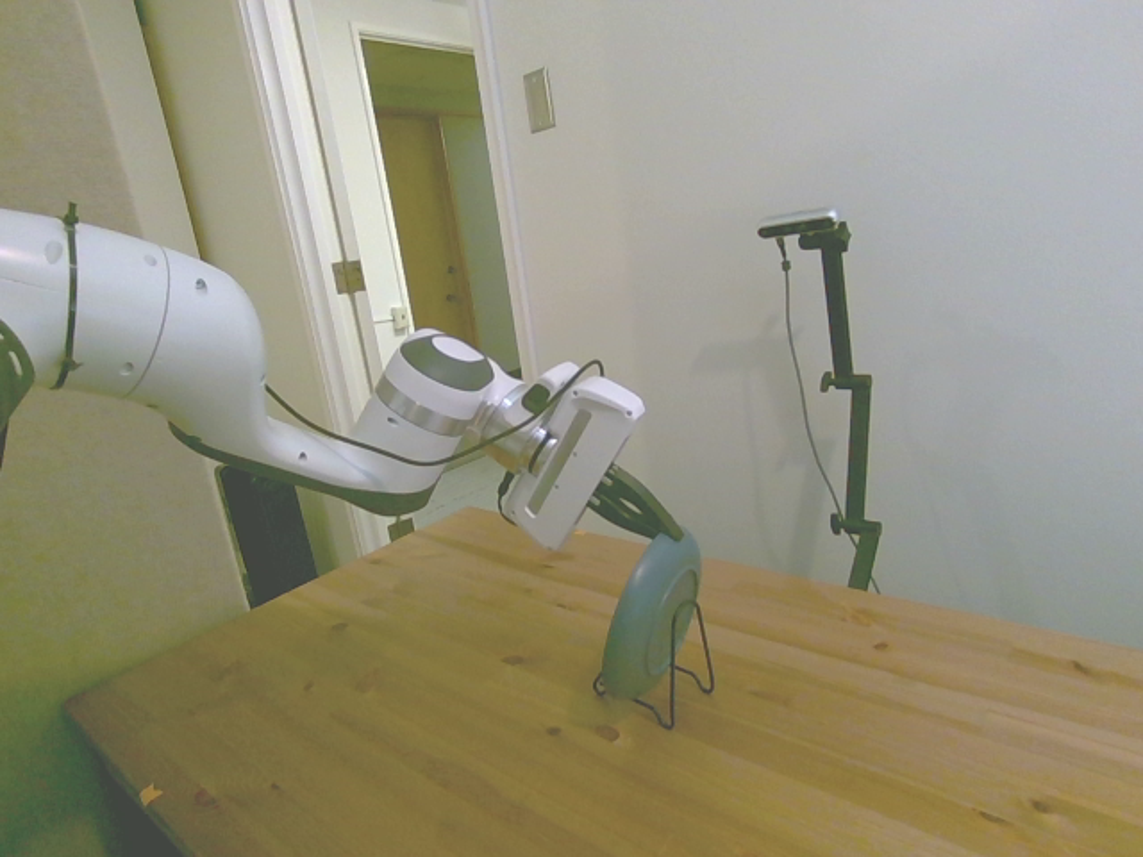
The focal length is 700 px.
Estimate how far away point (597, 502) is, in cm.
72.9
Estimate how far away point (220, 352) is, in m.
0.482
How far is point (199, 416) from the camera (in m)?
0.508
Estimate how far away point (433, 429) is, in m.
0.646
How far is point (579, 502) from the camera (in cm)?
73.0
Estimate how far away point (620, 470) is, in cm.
72.2
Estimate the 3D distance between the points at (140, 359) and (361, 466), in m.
0.231
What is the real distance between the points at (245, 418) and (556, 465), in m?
0.308
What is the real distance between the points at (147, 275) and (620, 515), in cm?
46.2
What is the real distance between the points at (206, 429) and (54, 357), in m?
0.116
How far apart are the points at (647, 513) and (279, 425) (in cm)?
35.5
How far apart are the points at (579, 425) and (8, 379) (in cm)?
45.3
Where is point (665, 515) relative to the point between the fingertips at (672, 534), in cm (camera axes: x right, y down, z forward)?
-0.7, -2.0, 0.0
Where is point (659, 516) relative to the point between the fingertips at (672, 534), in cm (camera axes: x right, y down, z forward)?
-1.4, -1.9, -0.9
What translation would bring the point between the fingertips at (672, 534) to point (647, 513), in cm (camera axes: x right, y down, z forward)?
-2.6, -2.3, -0.8
